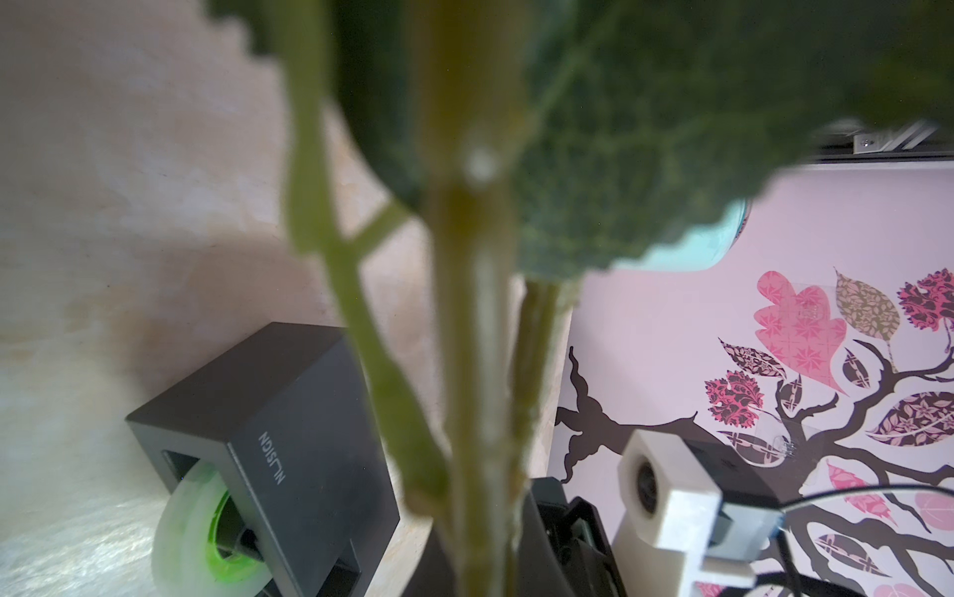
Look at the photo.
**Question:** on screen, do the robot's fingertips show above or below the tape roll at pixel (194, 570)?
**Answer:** above

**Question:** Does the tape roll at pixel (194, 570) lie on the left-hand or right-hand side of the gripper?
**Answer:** left

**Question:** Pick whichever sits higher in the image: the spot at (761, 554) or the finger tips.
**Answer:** the finger tips

